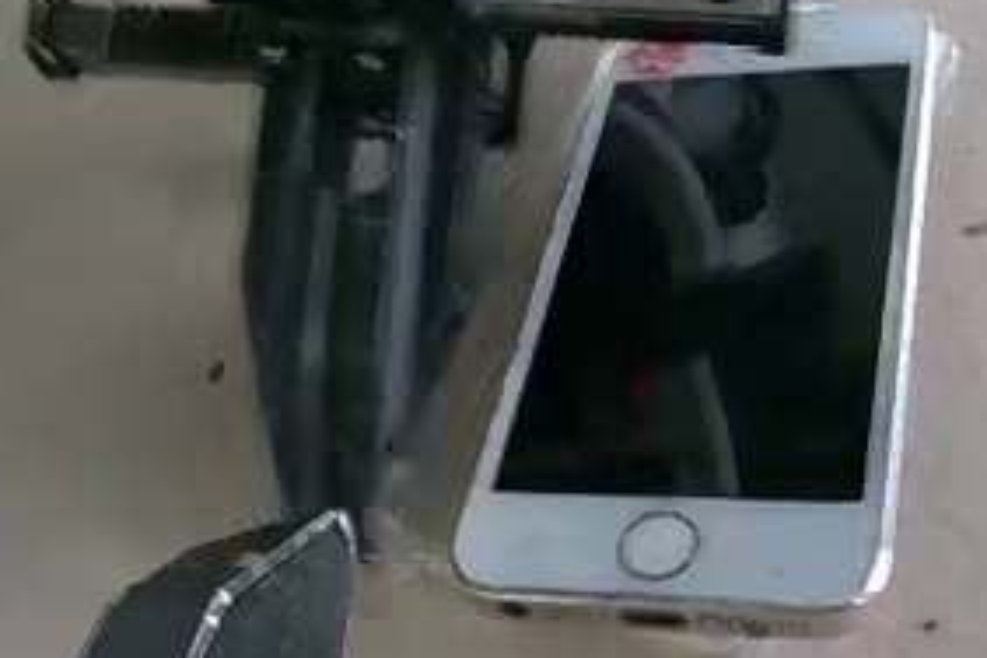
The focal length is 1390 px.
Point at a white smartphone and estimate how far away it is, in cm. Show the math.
Location: (691, 467)
Edge pixels: (534, 296), (911, 330)
Apparent size = sqrt((911 - 534)^2 + (330 - 296)^2) = 379 px
Physical size: about 5.6 cm
Depth = focal length * physical size / apparent size = 1390 * 5.6 / 379 = 20.5 cm
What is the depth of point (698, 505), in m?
0.187
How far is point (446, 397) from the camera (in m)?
0.213
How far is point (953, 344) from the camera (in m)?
0.217
